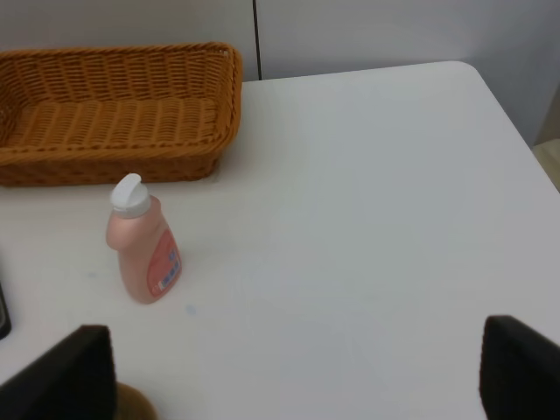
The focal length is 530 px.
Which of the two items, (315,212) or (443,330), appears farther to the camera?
(315,212)

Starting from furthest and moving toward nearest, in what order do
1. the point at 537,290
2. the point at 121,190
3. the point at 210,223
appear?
the point at 210,223, the point at 537,290, the point at 121,190

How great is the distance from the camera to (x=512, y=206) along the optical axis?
20.16 inches

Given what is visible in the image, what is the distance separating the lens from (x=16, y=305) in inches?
18.10

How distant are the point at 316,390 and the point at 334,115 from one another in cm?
34.2

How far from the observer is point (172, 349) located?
42.4 centimetres

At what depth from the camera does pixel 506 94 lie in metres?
0.74

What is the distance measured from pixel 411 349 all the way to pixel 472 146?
265 mm

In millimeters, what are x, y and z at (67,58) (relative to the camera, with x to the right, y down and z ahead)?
(-246, -182, 621)

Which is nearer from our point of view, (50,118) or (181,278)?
(181,278)

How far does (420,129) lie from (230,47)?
0.24 m

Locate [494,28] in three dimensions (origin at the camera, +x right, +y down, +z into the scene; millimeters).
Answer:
(272, -234, 671)

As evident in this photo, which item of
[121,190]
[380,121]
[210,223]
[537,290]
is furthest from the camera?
[380,121]

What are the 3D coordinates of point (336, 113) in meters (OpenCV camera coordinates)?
(0.069, -0.120, 0.631)

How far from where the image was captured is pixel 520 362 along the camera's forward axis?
97mm

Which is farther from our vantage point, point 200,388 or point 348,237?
point 348,237

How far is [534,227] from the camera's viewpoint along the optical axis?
0.49 meters

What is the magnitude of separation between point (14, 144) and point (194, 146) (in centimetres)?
24.9

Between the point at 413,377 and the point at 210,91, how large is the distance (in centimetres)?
41.6

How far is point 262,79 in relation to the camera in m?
0.70

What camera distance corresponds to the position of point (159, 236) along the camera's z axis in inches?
16.80

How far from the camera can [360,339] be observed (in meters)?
0.42

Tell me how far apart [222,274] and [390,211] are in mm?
175
